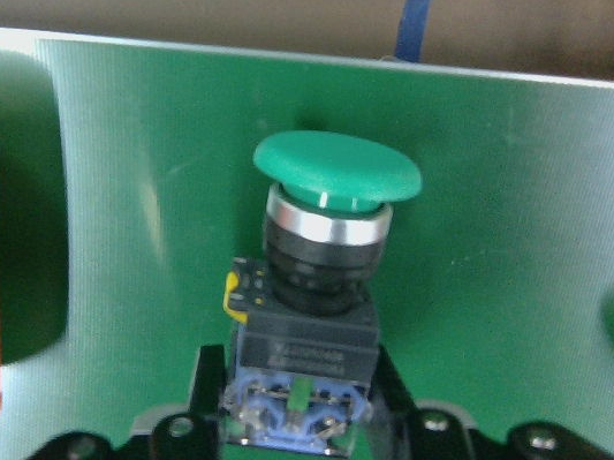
the green button at (325, 254) depth (centimeters)	12.5
lateral and vertical TCP move to the green button at (325, 254) (centimeters; count right and up as positive)	+0.6, +4.5
